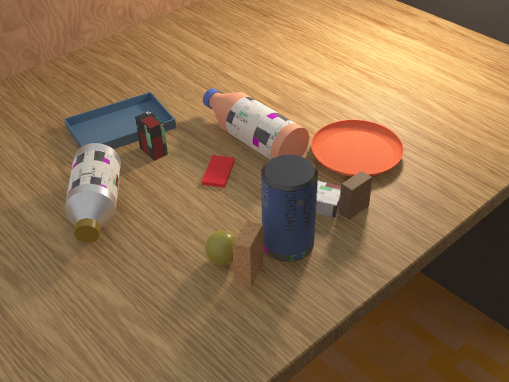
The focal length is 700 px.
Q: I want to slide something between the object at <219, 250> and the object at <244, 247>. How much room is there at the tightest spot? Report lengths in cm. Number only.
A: 0.6
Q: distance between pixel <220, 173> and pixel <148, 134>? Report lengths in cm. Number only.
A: 11.8
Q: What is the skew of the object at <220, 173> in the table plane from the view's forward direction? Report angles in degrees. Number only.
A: 13
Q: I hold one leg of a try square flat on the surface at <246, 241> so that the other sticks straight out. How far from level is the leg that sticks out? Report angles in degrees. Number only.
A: 89
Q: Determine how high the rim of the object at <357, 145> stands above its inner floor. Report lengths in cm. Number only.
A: 1.2
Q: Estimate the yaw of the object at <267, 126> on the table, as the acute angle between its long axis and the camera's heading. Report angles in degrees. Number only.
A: 42
